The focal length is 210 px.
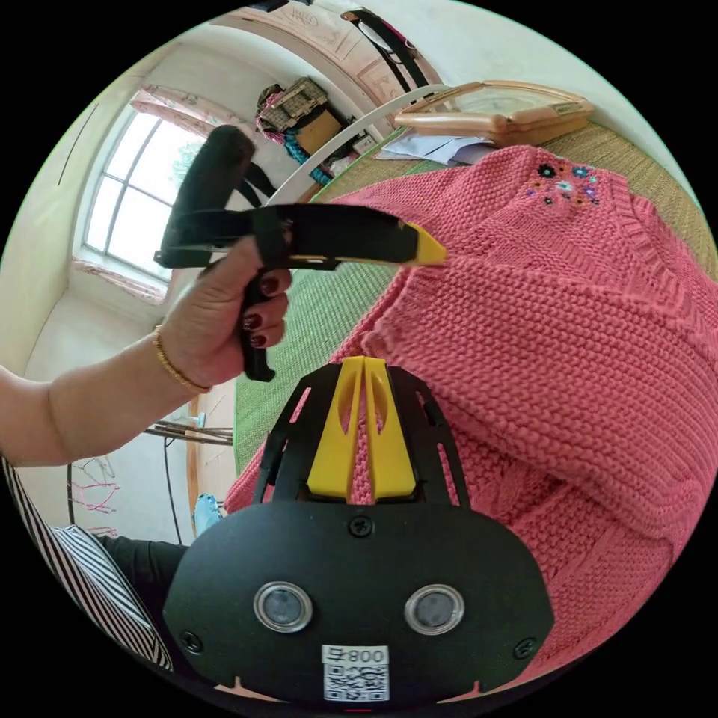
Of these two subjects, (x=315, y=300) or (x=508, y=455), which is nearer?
(x=508, y=455)

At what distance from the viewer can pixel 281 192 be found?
0.469m

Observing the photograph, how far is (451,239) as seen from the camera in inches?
7.18

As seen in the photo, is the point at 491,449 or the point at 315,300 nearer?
the point at 491,449

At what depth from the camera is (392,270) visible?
0.774ft

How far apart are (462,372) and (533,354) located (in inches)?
2.02

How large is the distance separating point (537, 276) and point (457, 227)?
0.104m

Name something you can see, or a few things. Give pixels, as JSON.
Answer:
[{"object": "window", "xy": [134, 194]}]

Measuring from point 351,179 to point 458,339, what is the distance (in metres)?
0.506

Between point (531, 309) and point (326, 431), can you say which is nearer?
point (326, 431)

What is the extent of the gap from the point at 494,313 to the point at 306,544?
0.170 metres

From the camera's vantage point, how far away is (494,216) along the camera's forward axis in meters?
0.159

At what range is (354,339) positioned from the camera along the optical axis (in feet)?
0.674

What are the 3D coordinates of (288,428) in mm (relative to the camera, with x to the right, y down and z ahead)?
(-29, 24, 78)

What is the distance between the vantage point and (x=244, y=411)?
35.6 centimetres

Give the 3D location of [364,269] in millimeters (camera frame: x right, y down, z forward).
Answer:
(3, -131, 267)

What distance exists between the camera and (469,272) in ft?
0.508

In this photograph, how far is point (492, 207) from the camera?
0.161 m
